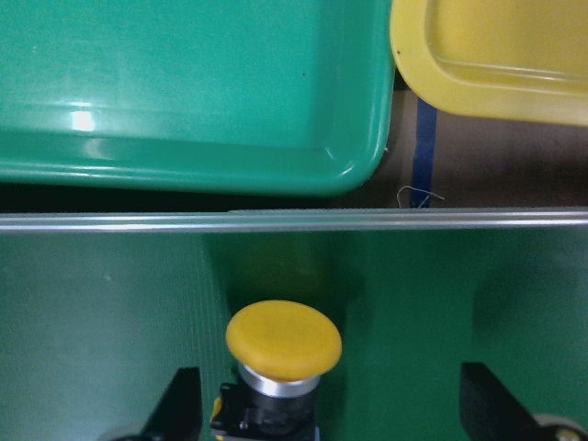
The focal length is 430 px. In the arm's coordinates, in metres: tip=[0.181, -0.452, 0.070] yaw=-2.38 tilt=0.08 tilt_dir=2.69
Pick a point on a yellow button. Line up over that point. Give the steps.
Yellow button: at (282, 339)
Where the gripper would land: (326, 368)
Gap right in the image ≈ -0.015 m
Gap up in the image ≈ 0.024 m
Image right, in the arm's axes = (cos(yaw), sin(yaw)) = (cos(-2.38), sin(-2.38)) = (-0.724, -0.690)
Image up, in the arm's axes = (-sin(yaw), cos(yaw)) = (0.690, -0.724)
Move = gap right × image right + gap up × image up = -0.015 × (-0.724, -0.690) + 0.024 × (0.690, -0.724) = (0.027, -0.007) m
Goal = tip + move = (0.181, -0.452) + (0.027, -0.007) = (0.208, -0.459) m
Length of the move = √(0.027² + (-0.007)²) = 0.028 m
Lined up to begin with (within 0.02 m)? 0.028 ≥ 0.02, so no
